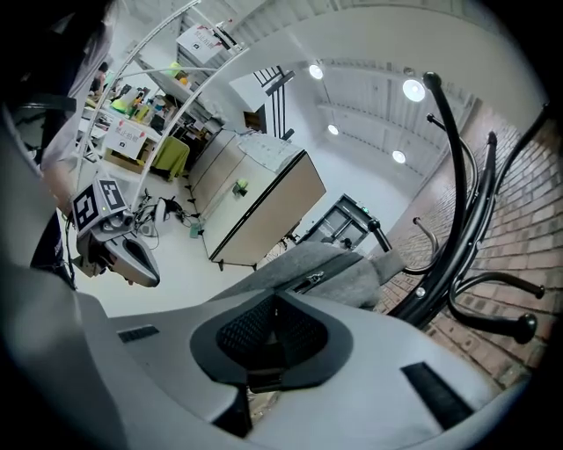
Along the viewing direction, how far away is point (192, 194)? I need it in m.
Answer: Roughly 2.321 m.
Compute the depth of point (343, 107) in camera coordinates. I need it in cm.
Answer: 331.1 cm, roughly.
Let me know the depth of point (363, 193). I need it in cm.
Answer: Its depth is about 396.5 cm.
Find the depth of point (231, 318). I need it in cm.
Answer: Around 6.6 cm.
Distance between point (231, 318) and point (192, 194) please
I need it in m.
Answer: Around 2.905 m.
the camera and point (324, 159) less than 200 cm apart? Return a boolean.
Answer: False
